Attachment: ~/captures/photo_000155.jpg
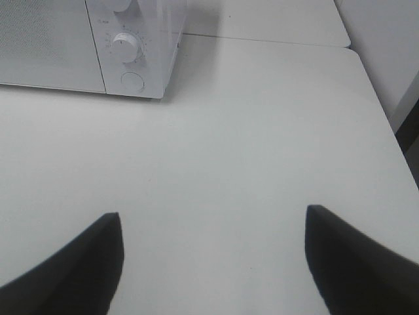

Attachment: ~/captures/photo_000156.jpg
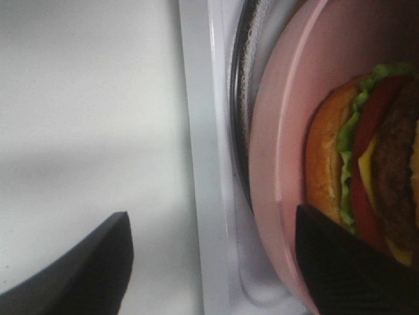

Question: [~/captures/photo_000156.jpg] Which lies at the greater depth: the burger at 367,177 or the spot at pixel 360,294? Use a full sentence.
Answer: Between the burger at 367,177 and the spot at pixel 360,294, the more distant from the lens is the burger at 367,177.

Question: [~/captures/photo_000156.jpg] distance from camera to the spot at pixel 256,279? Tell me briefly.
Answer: The depth of the spot at pixel 256,279 is 19.4 cm.

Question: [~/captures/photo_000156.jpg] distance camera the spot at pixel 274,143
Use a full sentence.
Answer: The spot at pixel 274,143 has a depth from the camera of 13.9 cm.

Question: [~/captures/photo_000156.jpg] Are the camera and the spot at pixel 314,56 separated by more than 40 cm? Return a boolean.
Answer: False

